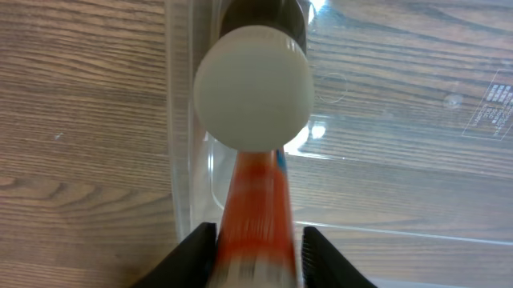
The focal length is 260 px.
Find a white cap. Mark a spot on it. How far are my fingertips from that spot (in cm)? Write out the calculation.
Where the fingertips would meet: at (254, 236), depth ≈ 9.5 cm
White cap: at (253, 82), depth ≈ 5.8 cm
Forward = object depth - fingertip depth = 5.8 - 9.5 = -3.7 cm
Right of the fingertips ≈ 0.0 cm
Down from the fingertips ≈ -4.7 cm
Straight-line distance = √(forward² + right² + down²) = √((-3.7)² + 0.0² + (-4.7)²) = 6.0 cm
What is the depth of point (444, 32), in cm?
15.6
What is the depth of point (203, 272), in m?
0.079
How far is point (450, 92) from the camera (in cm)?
17.4
